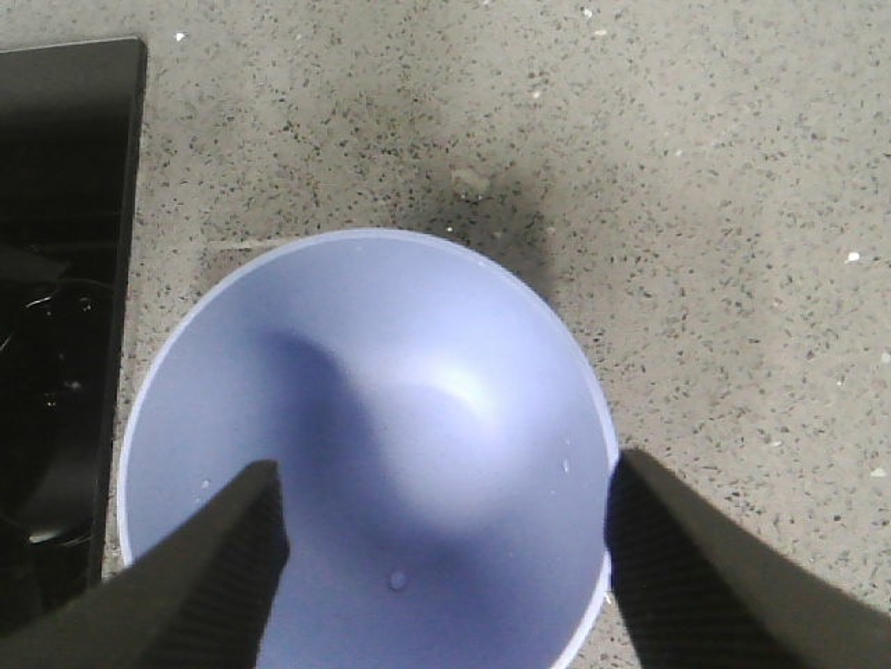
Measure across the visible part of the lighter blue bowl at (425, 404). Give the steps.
Real size: about 15.0 cm
Edges: (124, 449), (616, 449)
Apparent size = 616 - 124 = 492 px
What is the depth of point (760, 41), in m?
0.276
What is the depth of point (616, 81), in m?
0.284
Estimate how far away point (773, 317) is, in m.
0.255
